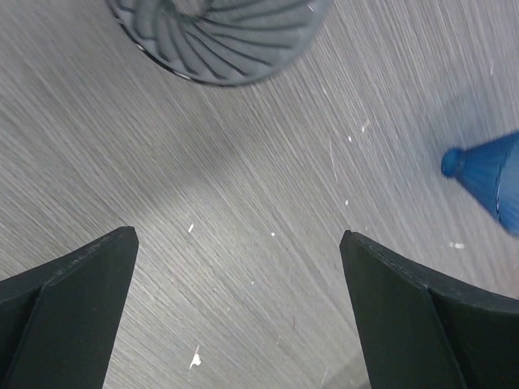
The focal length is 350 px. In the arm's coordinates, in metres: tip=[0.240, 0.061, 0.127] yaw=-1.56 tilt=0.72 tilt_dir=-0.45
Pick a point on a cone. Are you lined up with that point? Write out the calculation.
Cone: at (518, 172)
Going straight down, the gripper lands at: (180, 186)
Gap right in the picture ~ 0.256 m
Gap up in the picture ~ 0.006 m
Picture right, in the arm's axes = (cos(yaw), sin(yaw)) = (cos(-1.56), sin(-1.56)) = (0.011, -1.000)
Picture up, in the arm's axes = (-sin(yaw), cos(yaw)) = (1.000, 0.011)
Move = gap right * picture right + gap up * picture up = 0.256 * (0.011, -1.000) + 0.006 * (1.000, 0.011) = (0.009, -0.256) m
New position = tip + move = (0.240, 0.061) + (0.009, -0.256) = (0.249, -0.195) m
Distance to move = sqrt(0.009**2 + (-0.256)**2) = 0.256 m
Lined up (within 0.02 m)? 0.256 >= 0.02, so no
